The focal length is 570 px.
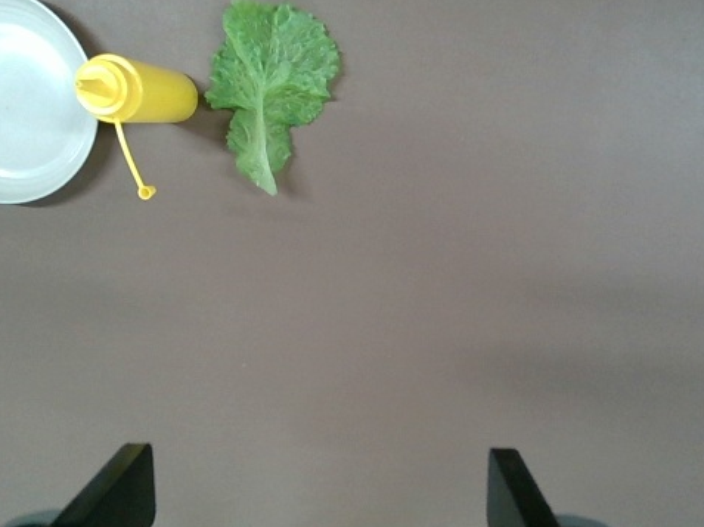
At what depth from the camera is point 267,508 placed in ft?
2.133

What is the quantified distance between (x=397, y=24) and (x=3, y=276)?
47.6 cm

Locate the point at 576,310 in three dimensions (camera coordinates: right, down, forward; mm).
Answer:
(226, 48, 571)

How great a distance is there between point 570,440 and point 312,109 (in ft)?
1.429

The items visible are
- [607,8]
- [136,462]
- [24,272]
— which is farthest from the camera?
[24,272]

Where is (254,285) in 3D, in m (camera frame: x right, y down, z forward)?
(-0.099, 0.022, 0.586)

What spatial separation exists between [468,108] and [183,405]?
42.8 cm

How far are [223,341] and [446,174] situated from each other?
0.939 ft

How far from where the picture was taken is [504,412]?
603mm

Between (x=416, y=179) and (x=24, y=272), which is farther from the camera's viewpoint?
(x=24, y=272)

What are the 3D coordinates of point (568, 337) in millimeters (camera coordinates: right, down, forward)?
(221, 75, 578)

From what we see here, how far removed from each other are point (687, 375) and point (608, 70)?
320 mm

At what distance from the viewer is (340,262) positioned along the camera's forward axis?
1.884 ft

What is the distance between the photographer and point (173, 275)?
0.589 metres

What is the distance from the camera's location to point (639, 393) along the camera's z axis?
588 mm

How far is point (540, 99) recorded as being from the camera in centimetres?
52.4

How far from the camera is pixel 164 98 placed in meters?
0.465

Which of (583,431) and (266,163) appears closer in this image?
(266,163)

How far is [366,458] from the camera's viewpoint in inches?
24.66

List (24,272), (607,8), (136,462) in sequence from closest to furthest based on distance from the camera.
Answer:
(136,462)
(607,8)
(24,272)

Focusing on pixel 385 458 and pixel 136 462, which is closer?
pixel 136 462

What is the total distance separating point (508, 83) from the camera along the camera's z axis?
1.714 feet

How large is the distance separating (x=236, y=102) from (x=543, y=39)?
0.938 ft
